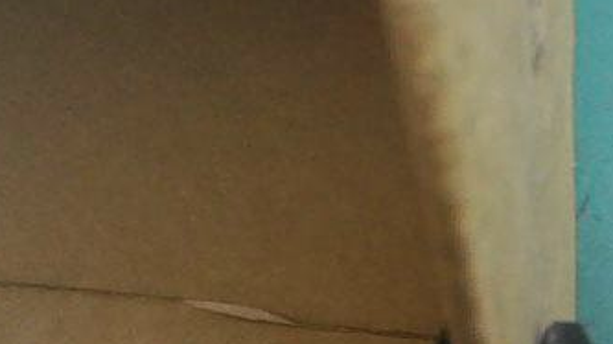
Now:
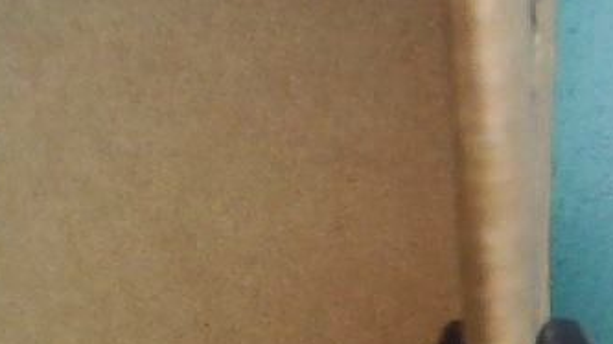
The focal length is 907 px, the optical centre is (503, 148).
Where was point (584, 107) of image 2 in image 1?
out of view
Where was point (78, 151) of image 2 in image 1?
out of view
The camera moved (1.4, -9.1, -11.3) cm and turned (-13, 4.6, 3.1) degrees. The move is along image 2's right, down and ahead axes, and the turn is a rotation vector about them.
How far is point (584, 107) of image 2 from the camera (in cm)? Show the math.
Match in image 1: out of view, so can't triangulate
Depth by eye ≈ 38.7 cm
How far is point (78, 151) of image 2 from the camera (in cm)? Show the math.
Match in image 1: out of view, so can't triangulate
Depth by eye ≈ 17.9 cm
